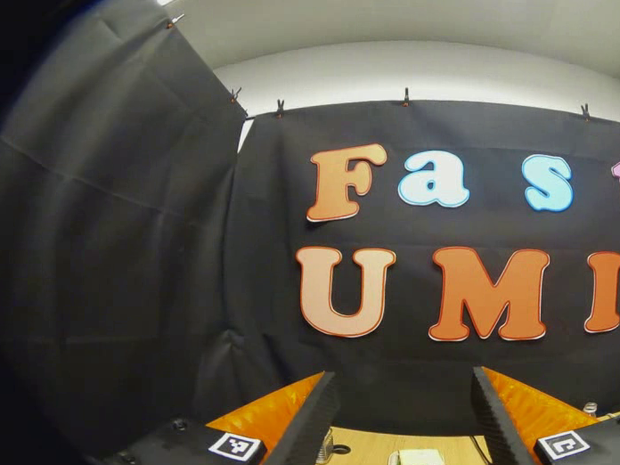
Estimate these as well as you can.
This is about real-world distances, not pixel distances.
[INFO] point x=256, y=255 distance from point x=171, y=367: 49.8 centimeters
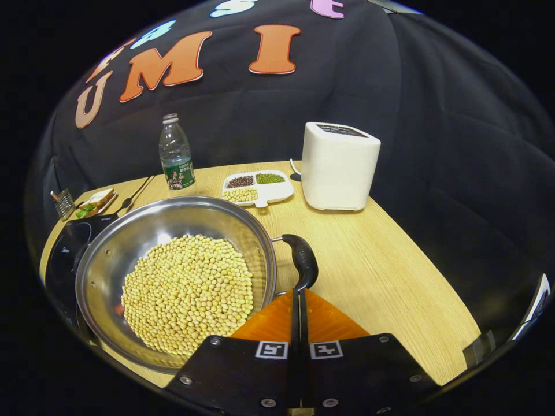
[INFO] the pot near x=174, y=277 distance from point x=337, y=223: 27.6 centimeters
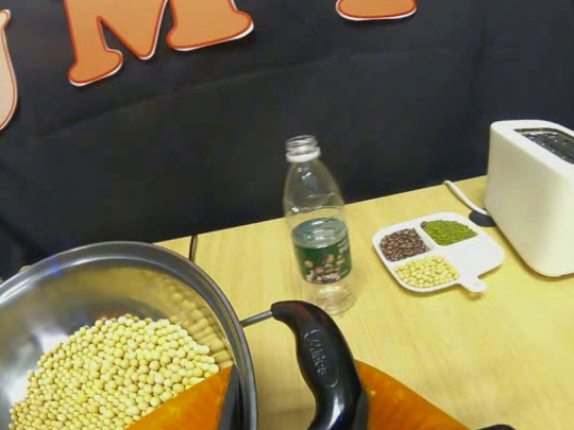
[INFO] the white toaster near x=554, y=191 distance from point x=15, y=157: 88.9 centimeters
